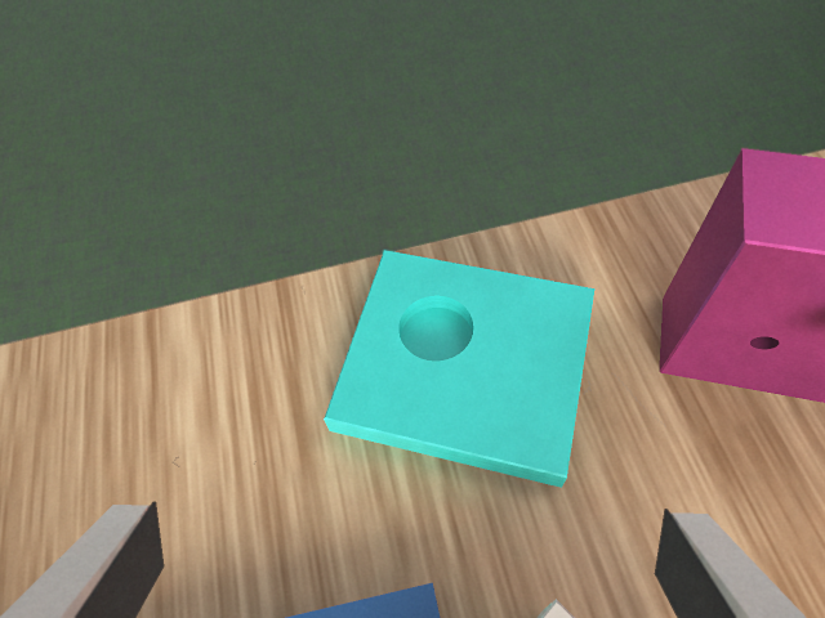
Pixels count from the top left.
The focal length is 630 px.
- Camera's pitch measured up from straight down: 31°
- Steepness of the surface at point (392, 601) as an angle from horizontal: 0°
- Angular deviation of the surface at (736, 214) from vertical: 0°
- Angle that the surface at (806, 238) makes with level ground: 0°
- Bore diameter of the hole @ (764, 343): 0.6 cm
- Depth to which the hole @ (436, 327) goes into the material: 0.7 cm
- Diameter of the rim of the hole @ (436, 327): 2.2 cm
